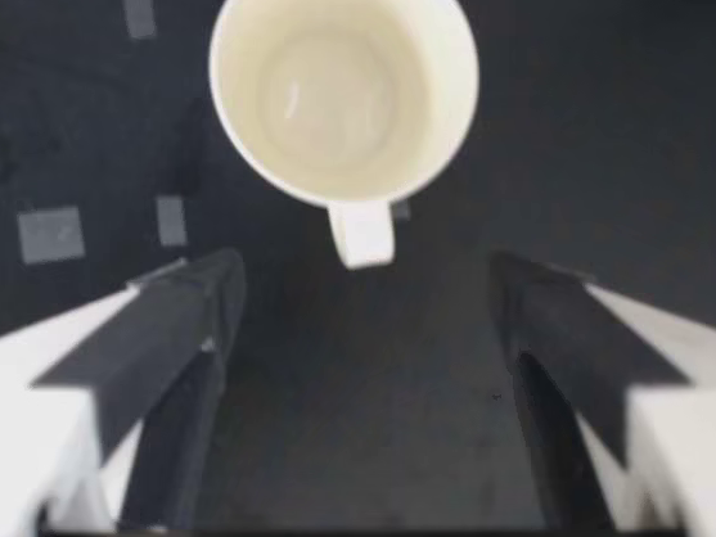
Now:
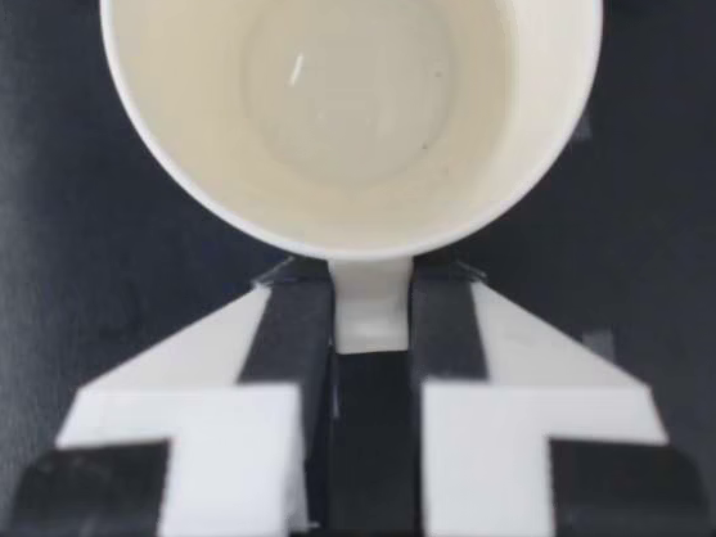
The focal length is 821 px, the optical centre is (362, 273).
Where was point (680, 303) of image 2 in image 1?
hidden
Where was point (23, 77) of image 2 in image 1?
out of view
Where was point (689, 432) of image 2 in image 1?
[463, 244]
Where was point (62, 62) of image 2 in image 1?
out of view
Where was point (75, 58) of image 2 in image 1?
out of view
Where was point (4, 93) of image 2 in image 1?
out of view
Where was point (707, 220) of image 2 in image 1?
hidden
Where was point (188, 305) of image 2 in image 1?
[51, 149]
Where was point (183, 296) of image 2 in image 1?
[46, 142]
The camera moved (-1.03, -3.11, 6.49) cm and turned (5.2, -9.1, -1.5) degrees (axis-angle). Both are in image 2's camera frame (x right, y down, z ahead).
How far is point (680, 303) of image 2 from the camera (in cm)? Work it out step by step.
In image 1: hidden, so can't triangulate
Depth by eye: about 26.3 cm
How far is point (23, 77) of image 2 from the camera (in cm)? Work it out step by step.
In image 1: out of view, so can't triangulate
Depth by eye: about 27.0 cm
